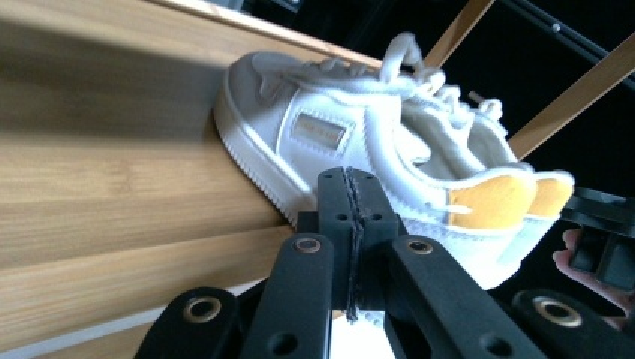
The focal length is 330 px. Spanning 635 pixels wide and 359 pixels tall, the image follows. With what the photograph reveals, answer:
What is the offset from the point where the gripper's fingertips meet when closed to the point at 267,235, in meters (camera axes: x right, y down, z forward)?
(-0.030, 0.016, 0.017)

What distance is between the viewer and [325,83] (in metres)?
0.13

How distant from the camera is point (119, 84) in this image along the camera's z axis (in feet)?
0.49

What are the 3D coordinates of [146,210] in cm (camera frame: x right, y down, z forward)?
(-6.0, 1.1, 11.4)

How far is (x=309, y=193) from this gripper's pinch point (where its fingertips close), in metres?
0.01

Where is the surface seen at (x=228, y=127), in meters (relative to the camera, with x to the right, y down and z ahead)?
(-0.040, -0.024, 0.150)

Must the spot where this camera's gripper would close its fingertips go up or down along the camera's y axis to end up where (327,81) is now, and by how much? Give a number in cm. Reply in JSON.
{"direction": "up", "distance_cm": 4.6}

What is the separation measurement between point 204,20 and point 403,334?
245 mm

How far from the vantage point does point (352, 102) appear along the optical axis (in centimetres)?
12.6

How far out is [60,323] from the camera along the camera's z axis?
80 mm

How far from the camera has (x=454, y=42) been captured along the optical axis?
13.59 inches

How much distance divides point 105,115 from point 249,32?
0.16 meters

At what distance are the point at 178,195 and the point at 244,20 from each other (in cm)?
19.5

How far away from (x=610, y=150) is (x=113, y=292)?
1202mm

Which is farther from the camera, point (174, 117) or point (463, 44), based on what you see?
point (463, 44)

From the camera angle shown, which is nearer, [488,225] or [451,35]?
[488,225]

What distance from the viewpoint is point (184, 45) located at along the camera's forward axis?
0.657 ft

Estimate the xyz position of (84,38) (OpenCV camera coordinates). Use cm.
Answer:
(-11.4, -6.9, 15.8)

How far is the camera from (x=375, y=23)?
139.0 centimetres

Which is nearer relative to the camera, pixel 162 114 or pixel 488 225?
pixel 488 225

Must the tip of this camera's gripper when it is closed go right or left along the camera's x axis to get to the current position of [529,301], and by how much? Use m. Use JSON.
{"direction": "right", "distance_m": 0.027}

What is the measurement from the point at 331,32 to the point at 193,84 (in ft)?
4.74

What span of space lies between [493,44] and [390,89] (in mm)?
1158

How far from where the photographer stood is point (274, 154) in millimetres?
126

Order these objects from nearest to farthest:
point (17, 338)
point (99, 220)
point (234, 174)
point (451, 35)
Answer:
point (17, 338) → point (99, 220) → point (234, 174) → point (451, 35)

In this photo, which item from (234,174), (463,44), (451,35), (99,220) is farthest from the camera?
(463,44)

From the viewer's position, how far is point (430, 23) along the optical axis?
50.31 inches
